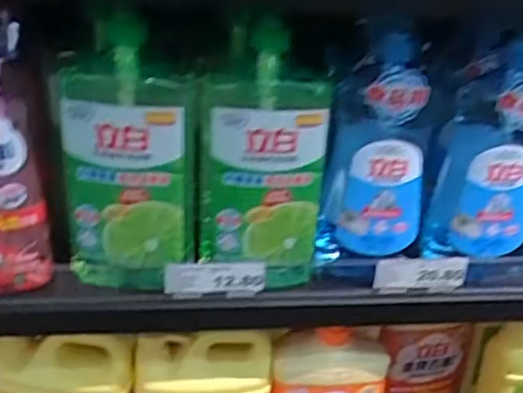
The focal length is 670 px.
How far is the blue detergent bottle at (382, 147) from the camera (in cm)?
66.4
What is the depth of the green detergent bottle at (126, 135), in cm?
63.3
